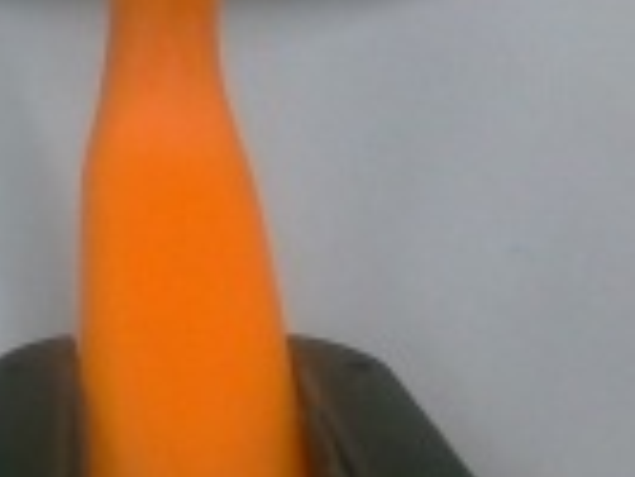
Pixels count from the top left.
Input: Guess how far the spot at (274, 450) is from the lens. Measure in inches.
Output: 3.5 in
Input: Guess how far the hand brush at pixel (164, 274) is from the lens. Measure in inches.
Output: 3.6 in
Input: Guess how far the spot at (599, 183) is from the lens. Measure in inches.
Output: 9.4 in
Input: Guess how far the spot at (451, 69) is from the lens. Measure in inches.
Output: 10.4 in
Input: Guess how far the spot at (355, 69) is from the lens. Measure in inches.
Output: 10.4 in
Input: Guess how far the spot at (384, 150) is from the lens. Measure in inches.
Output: 9.5 in
